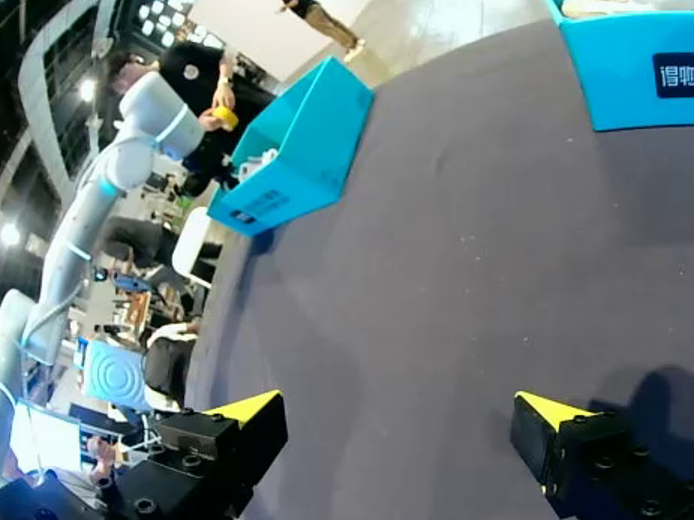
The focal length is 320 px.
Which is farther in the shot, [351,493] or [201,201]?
[201,201]

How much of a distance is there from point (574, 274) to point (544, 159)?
0.141 meters

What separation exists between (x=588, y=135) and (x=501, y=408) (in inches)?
11.86

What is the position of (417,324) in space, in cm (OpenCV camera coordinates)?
(7.5, 6.9, 32.7)

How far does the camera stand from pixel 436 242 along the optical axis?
352 mm

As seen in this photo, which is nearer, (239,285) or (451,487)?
(451,487)

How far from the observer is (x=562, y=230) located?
0.799 feet

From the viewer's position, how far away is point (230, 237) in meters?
0.963

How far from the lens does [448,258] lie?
33.1 cm

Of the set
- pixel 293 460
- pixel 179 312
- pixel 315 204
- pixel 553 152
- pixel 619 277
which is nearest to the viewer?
pixel 619 277

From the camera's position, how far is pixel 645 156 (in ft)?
0.632

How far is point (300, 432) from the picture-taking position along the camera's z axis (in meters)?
0.396

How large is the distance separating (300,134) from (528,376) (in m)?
0.474

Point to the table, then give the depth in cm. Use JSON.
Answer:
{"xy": [469, 260], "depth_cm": 31.0}

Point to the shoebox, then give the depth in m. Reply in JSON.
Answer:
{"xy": [297, 162], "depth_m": 0.490}

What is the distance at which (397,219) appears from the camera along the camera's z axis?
16.36 inches

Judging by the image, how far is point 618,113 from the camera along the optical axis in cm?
22.3

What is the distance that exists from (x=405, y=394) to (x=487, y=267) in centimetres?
15.7

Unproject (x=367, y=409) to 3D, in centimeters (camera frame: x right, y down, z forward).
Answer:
(2.0, 17.0, 32.9)
